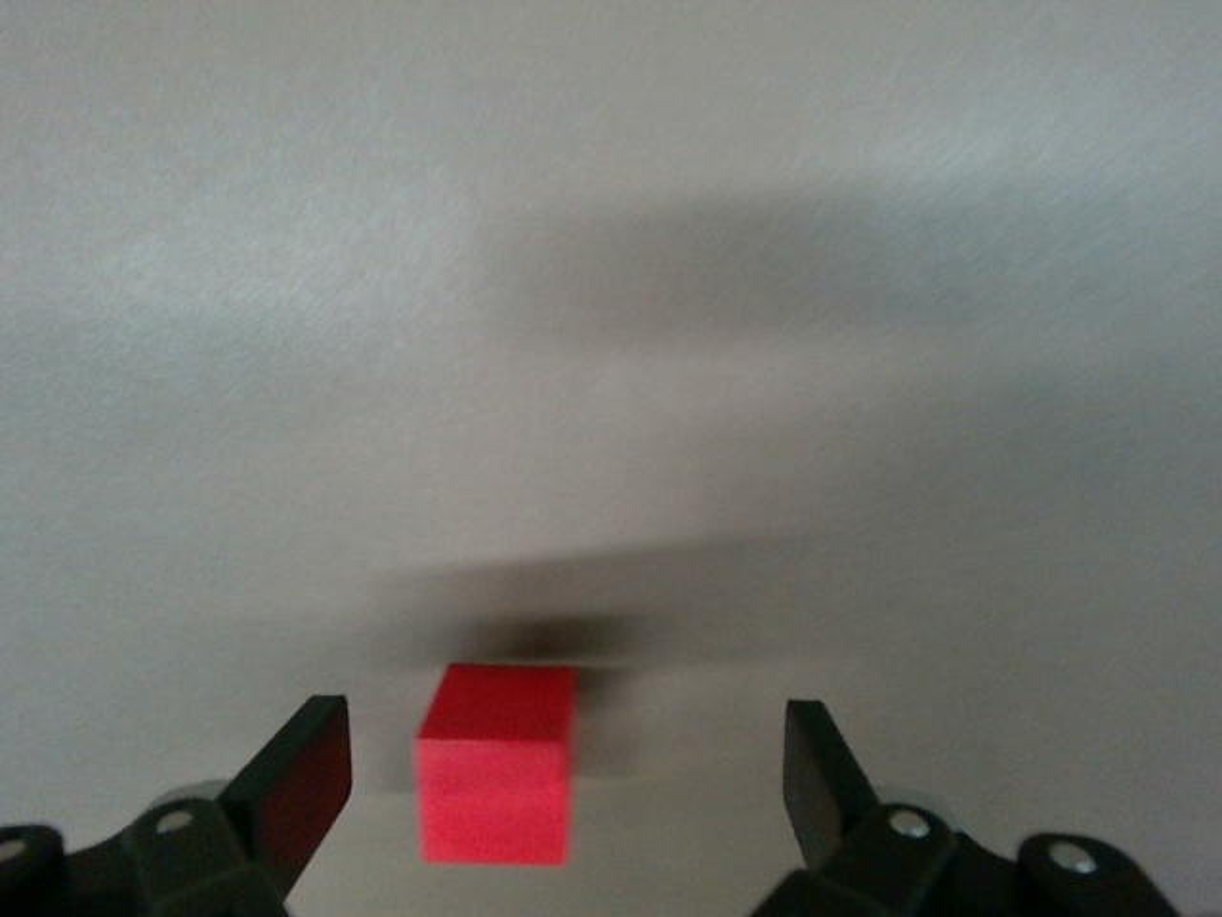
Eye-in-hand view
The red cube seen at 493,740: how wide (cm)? 3.1 cm.
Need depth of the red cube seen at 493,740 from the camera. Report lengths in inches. 5.9 in.
